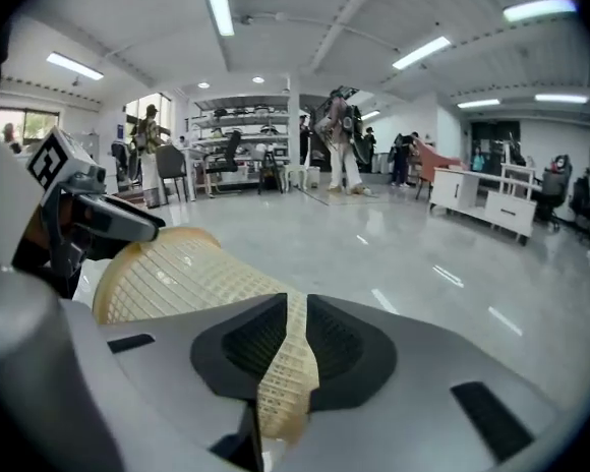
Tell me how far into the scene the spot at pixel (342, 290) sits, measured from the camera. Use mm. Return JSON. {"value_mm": 434}
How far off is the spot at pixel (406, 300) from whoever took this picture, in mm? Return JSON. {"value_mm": 363}
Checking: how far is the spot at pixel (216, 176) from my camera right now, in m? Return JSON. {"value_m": 2.669}
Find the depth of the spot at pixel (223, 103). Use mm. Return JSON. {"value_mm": 2265}
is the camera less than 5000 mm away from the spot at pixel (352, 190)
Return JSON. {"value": true}
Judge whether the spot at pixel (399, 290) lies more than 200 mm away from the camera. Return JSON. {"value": true}
